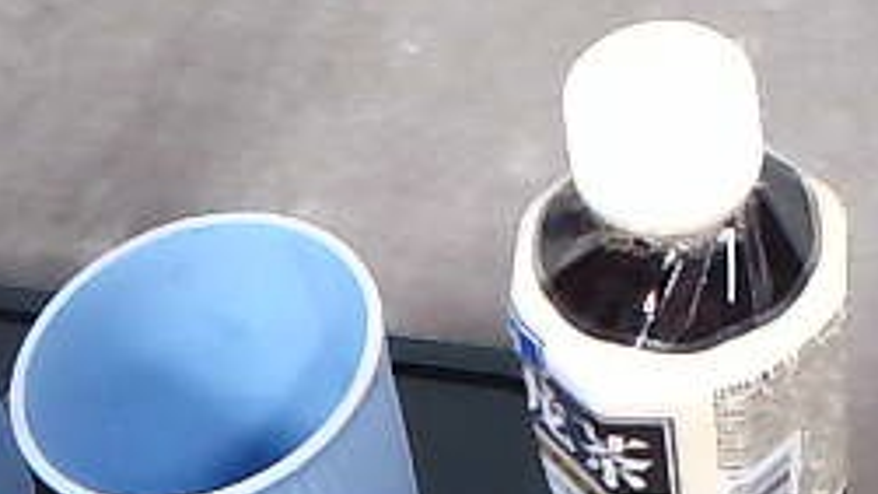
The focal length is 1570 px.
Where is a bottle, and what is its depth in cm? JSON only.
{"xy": [680, 271], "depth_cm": 25.7}
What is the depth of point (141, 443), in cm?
38.9
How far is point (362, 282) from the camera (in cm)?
35.4
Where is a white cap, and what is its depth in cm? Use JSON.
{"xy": [662, 103], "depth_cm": 24.8}
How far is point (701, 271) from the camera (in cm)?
25.7
